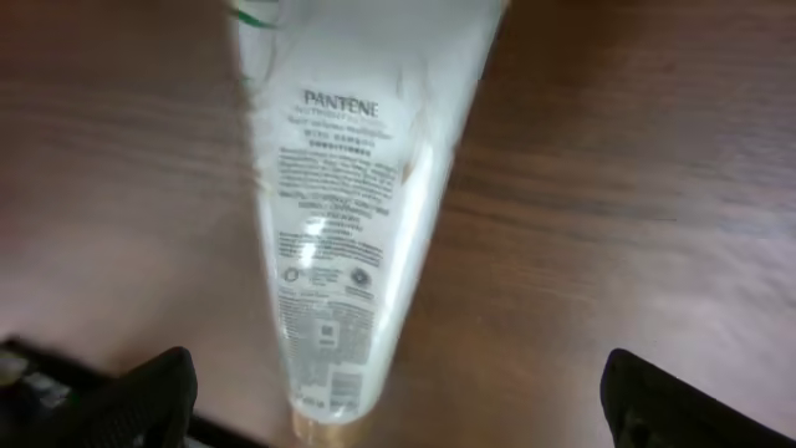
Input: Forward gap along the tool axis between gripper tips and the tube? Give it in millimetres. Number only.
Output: 55
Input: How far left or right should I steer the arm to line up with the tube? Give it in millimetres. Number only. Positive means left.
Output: +9
